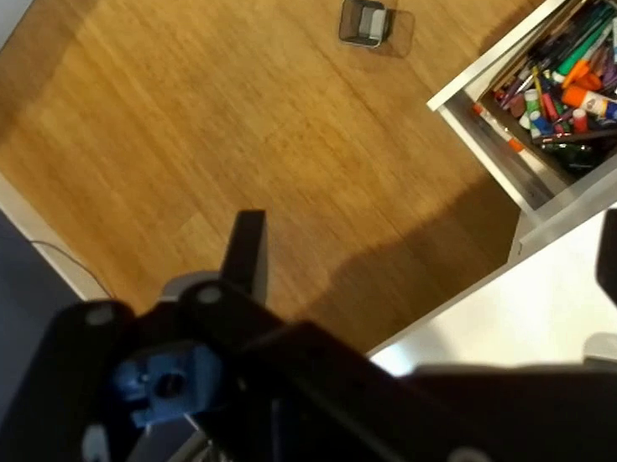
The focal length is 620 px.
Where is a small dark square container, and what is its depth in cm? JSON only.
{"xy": [351, 19], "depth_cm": 136.5}
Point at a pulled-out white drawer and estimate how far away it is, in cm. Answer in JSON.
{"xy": [530, 23], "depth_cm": 84.2}
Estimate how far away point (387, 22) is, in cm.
136.4
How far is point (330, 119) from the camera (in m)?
1.48
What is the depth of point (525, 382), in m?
0.09
